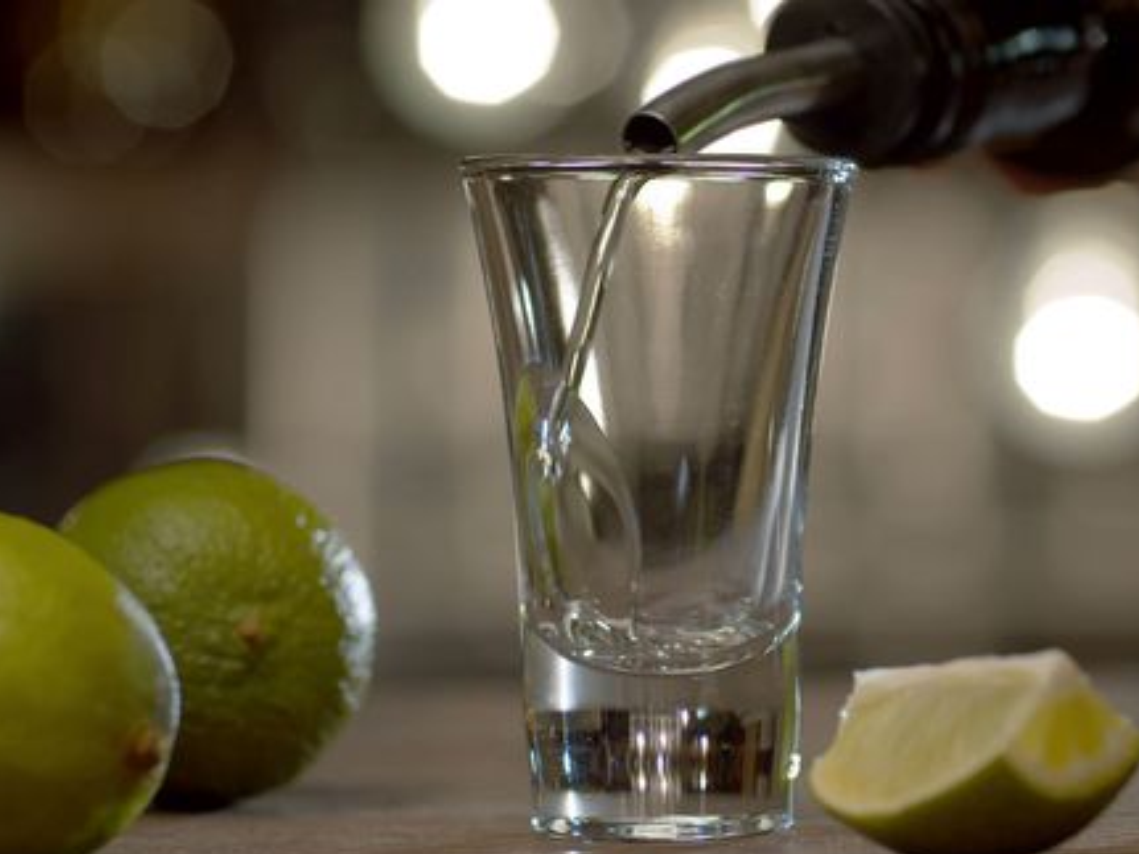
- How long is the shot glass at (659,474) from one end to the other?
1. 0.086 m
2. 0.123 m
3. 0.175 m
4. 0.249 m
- 1. 0.086 m
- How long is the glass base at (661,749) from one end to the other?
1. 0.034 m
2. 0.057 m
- 1. 0.034 m
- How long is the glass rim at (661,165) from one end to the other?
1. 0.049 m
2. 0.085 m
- 1. 0.049 m
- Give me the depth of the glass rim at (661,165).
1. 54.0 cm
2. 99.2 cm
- 1. 54.0 cm
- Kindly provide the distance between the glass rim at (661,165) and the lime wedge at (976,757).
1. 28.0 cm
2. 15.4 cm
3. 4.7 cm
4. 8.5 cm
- 4. 8.5 cm
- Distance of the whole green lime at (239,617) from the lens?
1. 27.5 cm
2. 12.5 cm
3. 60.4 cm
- 3. 60.4 cm
